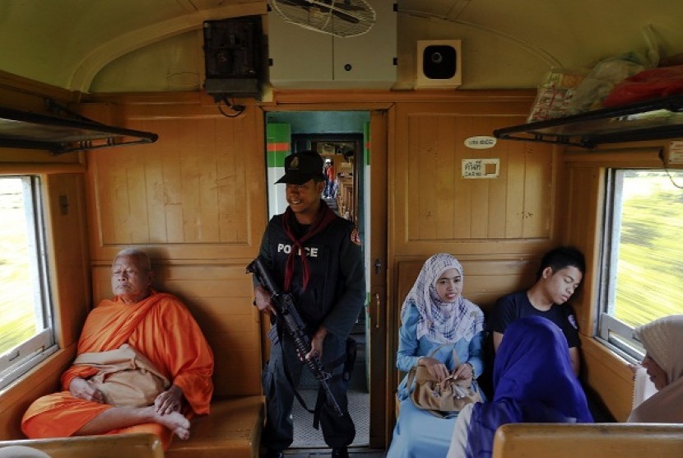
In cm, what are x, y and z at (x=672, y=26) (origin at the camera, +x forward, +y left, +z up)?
(207, -154, 94)

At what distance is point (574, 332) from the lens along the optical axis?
2.99m

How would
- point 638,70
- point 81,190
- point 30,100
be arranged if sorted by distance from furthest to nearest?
point 81,190 → point 30,100 → point 638,70

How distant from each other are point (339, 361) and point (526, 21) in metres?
2.40

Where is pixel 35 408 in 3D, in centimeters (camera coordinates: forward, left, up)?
(245, 169, -99)

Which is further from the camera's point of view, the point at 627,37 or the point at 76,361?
the point at 76,361

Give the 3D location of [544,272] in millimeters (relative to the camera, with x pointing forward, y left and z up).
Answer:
(2980, -1360, -290)

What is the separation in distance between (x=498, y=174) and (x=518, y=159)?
0.17 metres

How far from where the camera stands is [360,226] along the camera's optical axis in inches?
198

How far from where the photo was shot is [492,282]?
316 cm

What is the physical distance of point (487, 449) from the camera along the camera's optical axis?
5.21 feet

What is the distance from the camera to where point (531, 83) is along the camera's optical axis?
3.04m

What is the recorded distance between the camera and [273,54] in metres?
2.71

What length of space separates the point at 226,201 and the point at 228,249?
1.09 ft

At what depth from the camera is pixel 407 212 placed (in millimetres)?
3096

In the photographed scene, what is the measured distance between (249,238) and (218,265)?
297mm

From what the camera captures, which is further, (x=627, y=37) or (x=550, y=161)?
(x=550, y=161)

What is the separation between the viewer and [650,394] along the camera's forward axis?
2.26 metres

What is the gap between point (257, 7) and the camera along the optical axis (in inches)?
110

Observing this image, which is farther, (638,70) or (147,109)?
(147,109)

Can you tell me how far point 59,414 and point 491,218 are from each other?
9.55 feet

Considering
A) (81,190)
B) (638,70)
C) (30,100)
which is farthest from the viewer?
(81,190)

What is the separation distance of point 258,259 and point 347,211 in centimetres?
426
